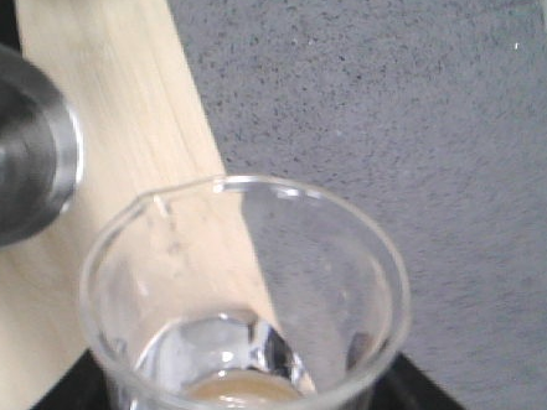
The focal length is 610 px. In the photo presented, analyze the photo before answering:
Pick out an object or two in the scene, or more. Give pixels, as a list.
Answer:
- tilted beaker (244, 344)

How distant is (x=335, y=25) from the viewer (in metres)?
0.391

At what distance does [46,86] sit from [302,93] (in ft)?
0.819

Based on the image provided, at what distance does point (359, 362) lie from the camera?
11.0cm

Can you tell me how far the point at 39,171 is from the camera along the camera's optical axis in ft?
0.472

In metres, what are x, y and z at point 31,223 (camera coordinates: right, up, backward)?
(-0.056, -0.004, -0.139)

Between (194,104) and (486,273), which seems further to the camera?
(486,273)

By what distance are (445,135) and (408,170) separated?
4.5 centimetres

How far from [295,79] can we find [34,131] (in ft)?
0.810

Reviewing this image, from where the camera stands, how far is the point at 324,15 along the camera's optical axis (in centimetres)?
38.7

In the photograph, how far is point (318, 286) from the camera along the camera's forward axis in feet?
1.237

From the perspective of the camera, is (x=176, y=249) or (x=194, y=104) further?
(x=194, y=104)

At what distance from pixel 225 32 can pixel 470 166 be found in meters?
0.207

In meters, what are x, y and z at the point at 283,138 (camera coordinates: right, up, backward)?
(0.006, 0.040, -0.363)

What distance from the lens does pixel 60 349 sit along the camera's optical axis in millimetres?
268

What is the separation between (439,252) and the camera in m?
0.421

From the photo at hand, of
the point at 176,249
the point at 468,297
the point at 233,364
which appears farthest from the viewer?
the point at 468,297

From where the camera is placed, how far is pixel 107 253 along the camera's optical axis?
0.158 meters
